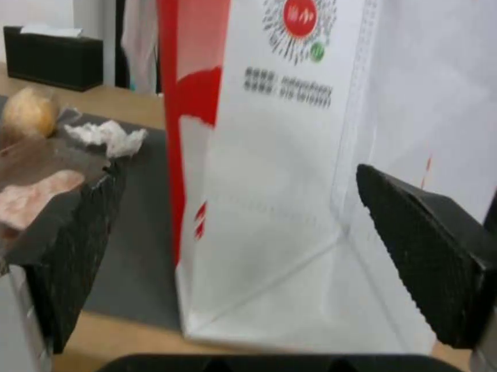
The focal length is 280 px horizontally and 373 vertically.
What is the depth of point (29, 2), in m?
0.787
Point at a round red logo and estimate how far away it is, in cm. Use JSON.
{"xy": [300, 14], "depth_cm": 17.2}
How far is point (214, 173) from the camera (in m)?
0.200
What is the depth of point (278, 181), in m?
0.196
